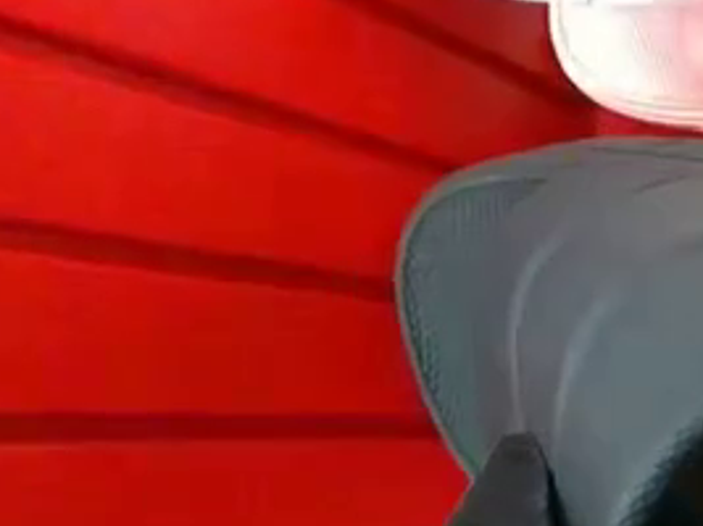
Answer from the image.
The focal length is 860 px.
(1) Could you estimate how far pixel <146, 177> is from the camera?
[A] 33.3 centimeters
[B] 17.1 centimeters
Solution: B
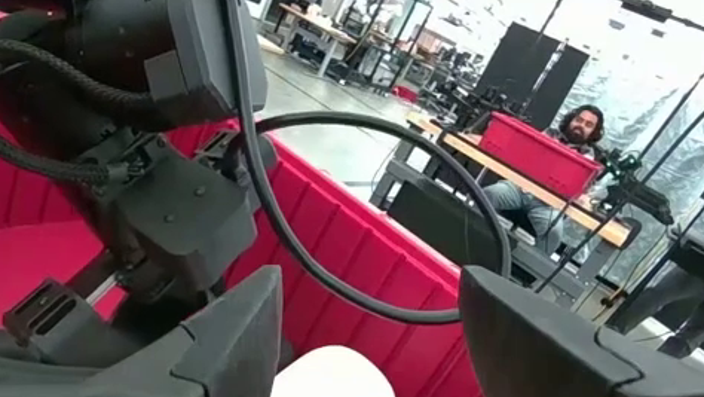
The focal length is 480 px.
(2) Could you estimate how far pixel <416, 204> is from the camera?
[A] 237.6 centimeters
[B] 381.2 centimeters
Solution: A
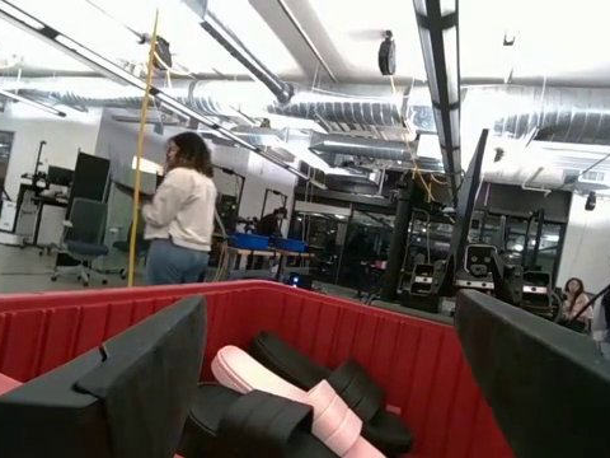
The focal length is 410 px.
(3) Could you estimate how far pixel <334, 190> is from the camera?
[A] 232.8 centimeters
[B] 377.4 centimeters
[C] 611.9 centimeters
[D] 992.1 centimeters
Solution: C
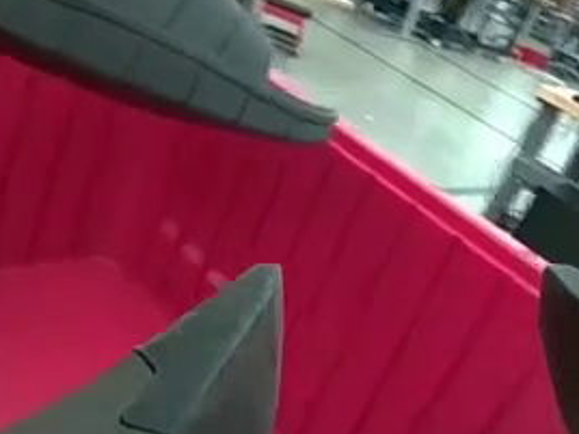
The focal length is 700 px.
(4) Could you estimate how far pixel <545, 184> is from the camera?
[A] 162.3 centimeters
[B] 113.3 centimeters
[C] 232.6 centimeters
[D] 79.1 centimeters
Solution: C
